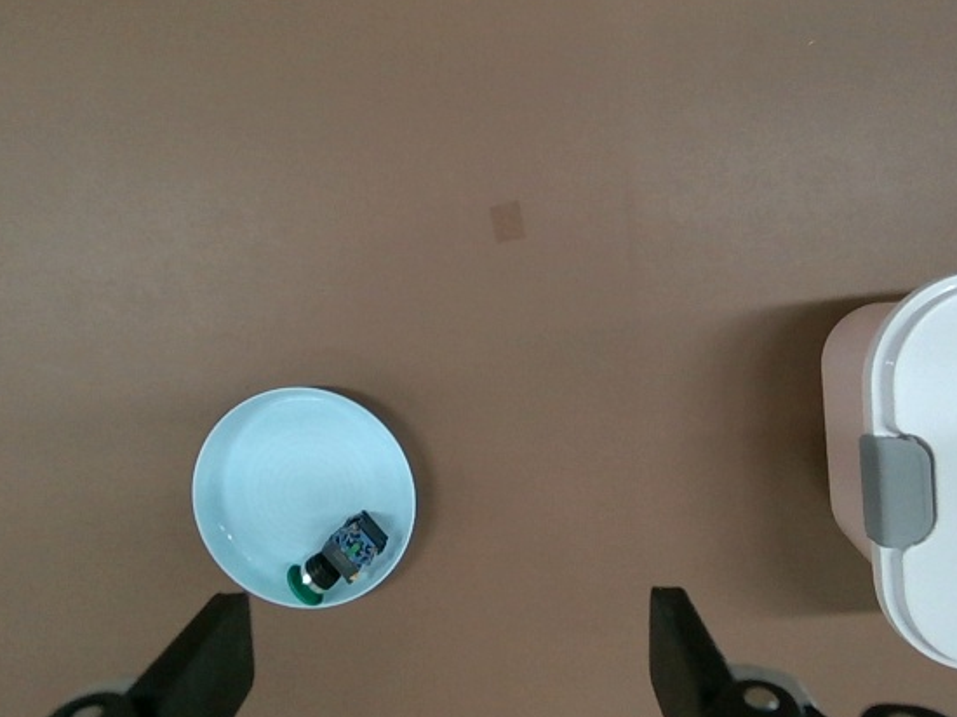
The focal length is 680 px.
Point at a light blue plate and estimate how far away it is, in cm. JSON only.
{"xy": [296, 460], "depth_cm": 56.2}
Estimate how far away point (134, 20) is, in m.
0.536
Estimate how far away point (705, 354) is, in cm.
53.4
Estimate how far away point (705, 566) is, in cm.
55.0
